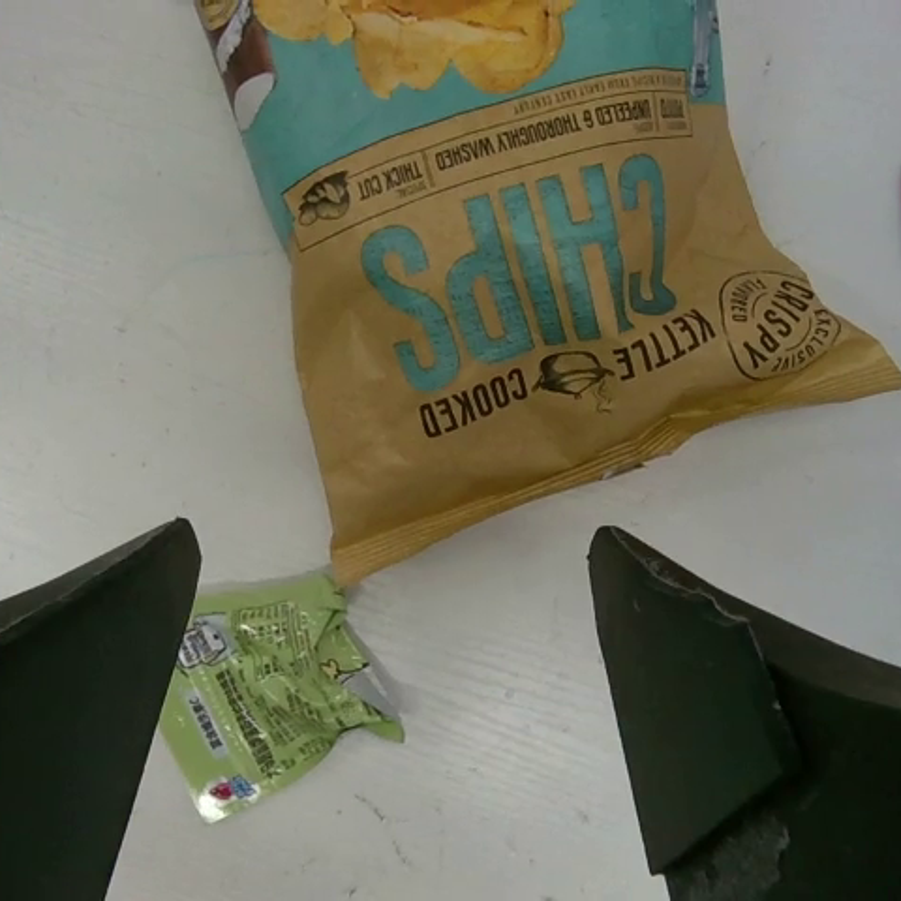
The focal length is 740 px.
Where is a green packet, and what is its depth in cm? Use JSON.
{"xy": [274, 676], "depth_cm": 29.7}
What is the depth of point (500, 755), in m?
0.301
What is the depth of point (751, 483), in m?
0.298
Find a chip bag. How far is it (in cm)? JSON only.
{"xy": [545, 290], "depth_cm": 23.1}
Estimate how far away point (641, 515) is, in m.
0.300
